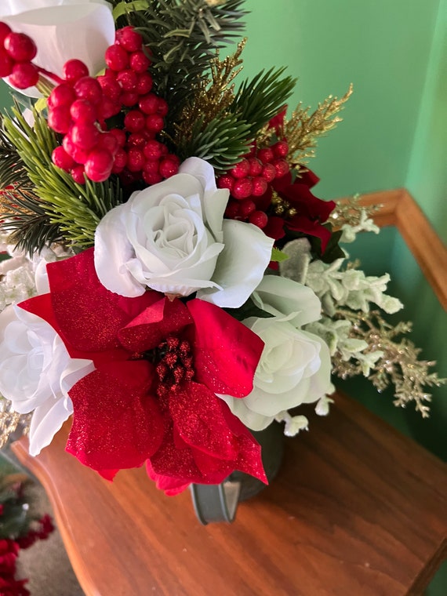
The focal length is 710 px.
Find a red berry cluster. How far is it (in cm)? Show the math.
Pixel: (104, 103)
Edge pixels: (117, 31), (125, 182)
Apparent size = sqrt((125 - 117)^2 + (182 - 31)^2) = 151 px
Physical size ≈ 8.2 cm
Depth = focal length * physical size / apparent size = 710 * 8.2 / 151 = 38.6 cm
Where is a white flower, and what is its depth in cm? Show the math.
Pixel: (181, 242)
Edge pixels: (95, 234), (270, 252)
Apparent size = sqrt((270 - 95)^2 + (252 - 234)^2) = 176 px
Physical size ≈ 10.3 cm
Depth = focal length * physical size / apparent size = 710 * 10.3 / 176 = 41.6 cm
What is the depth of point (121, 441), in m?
0.437
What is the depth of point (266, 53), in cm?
65.5
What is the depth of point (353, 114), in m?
0.689
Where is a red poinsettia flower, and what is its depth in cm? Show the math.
Pixel: (152, 379)
Edge pixels: (49, 266), (265, 480)
Apparent size = sqrt((265 - 49)^2 + (480 - 266)^2) = 304 px
Physical size ≈ 19.1 cm
Depth = focal length * physical size / apparent size = 710 * 19.1 / 304 = 44.6 cm
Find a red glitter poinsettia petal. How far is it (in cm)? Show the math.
Pixel: (205, 441)
Edge pixels: (169, 409), (266, 479)
Apparent size = sqrt((266 - 169)^2 + (479 - 409)^2) = 120 px
Physical size ≈ 7.7 cm
Depth = focal length * physical size / apparent size = 710 * 7.7 / 120 = 45.6 cm
